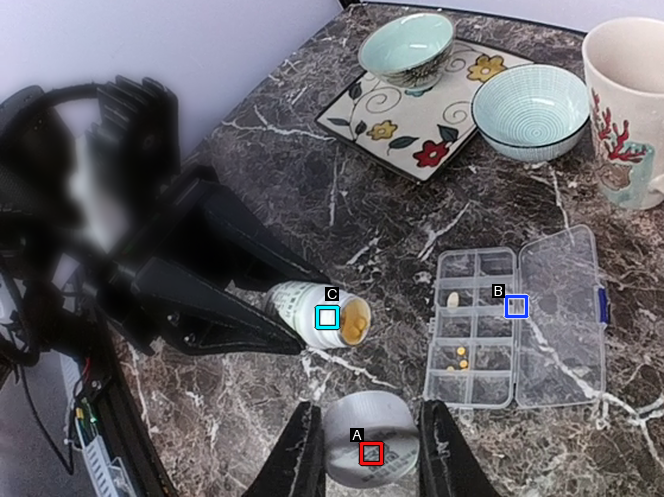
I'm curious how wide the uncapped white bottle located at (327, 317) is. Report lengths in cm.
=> 2.9 centimetres
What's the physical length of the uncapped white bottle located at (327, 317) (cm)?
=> 4.4 centimetres
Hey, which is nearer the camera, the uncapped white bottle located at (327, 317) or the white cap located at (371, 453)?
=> the white cap
